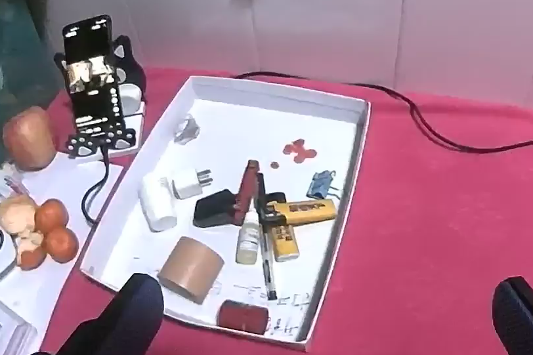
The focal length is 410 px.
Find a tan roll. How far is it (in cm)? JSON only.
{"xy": [191, 268], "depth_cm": 36.0}
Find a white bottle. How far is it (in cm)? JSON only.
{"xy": [250, 232], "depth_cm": 42.1}
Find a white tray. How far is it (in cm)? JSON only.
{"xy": [250, 119], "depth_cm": 53.0}
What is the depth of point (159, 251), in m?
0.414
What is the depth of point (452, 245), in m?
0.418
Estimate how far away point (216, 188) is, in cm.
46.4
